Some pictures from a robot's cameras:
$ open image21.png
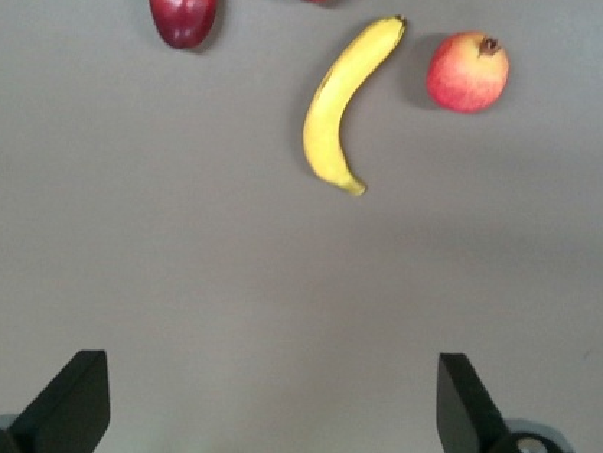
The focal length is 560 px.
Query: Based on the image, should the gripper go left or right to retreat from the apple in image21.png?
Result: left
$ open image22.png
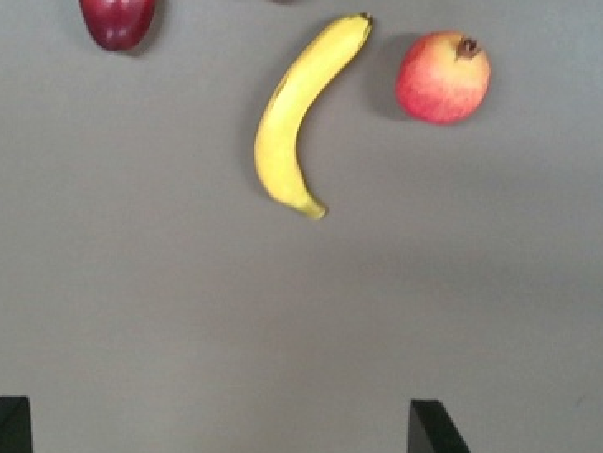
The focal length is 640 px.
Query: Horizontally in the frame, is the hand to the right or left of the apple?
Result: left
